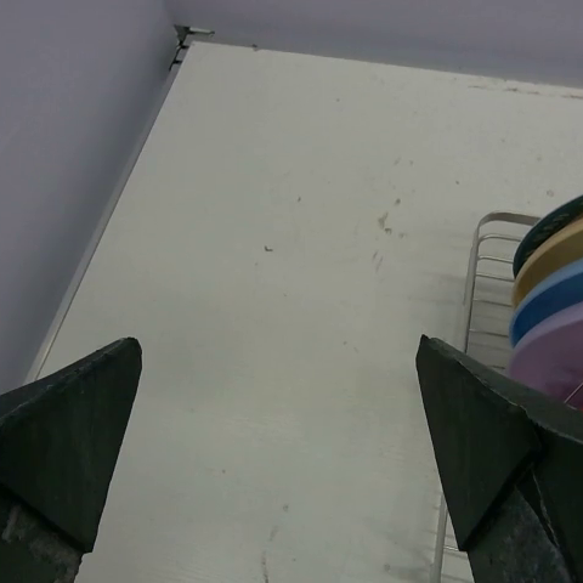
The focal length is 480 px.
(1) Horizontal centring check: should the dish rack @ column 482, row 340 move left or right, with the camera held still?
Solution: Left
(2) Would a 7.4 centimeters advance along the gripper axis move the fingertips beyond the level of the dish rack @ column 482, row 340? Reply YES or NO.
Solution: NO
